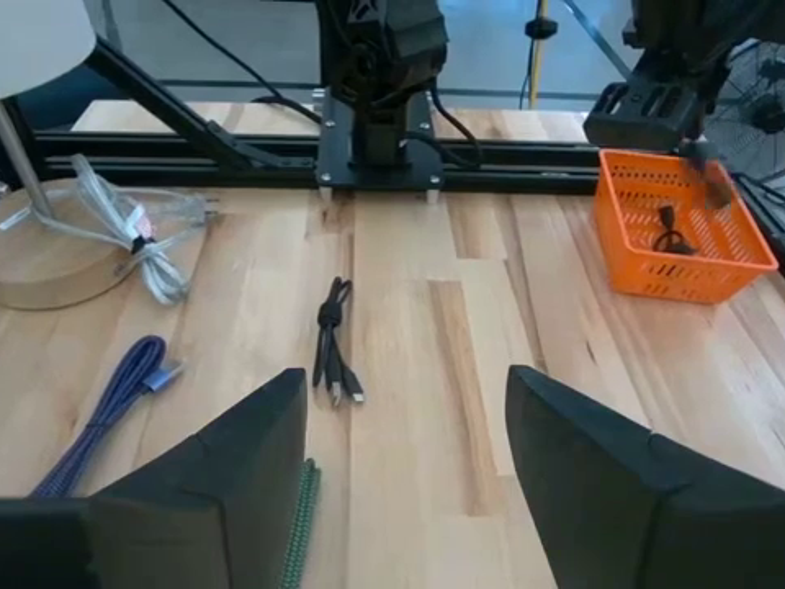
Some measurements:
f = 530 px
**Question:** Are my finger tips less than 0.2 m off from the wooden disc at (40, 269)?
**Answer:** nope

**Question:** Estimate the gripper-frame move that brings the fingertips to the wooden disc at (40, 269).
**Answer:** left by 0.260 m, then down by 0.068 m, then forward by 0.297 m

